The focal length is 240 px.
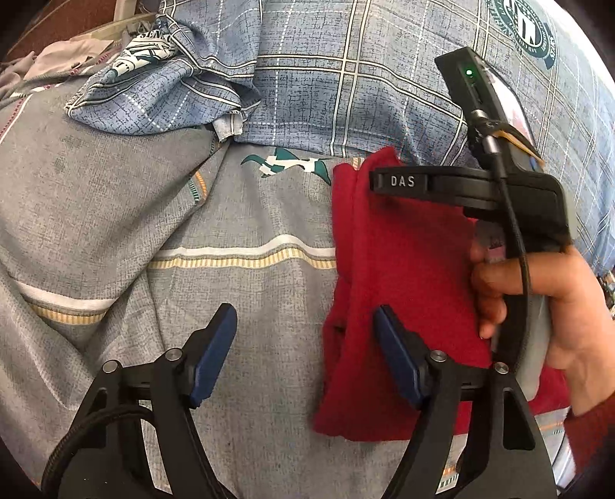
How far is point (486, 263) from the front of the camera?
0.111 m

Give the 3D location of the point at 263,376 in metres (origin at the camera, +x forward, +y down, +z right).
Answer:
(0.110, 0.065, -0.021)

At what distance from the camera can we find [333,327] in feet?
0.405

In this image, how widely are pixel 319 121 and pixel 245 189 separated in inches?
5.01

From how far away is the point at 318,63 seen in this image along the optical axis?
0.627ft

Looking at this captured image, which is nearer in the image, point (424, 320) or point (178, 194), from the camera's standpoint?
point (424, 320)

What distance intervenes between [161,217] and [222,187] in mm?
67

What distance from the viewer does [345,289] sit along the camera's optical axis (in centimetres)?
13.6

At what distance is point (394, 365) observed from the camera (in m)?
0.082

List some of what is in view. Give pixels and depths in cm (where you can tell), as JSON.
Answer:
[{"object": "grey bedsheet", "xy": [154, 215], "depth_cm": 15.5}, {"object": "folded red cloth", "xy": [403, 269]}, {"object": "crumpled blue plaid cover", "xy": [154, 83], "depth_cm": 13.7}, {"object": "large blue plaid pillow", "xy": [385, 69], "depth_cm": 17.9}]

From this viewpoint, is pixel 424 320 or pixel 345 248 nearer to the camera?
pixel 424 320

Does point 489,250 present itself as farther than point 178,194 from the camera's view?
No

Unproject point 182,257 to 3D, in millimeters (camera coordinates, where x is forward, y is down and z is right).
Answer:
(152, 4, -86)

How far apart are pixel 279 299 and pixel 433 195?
10.1 cm

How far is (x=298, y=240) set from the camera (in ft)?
0.517

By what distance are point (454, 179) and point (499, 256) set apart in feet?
0.196

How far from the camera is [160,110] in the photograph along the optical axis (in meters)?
0.153

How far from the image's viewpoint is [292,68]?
0.198 m
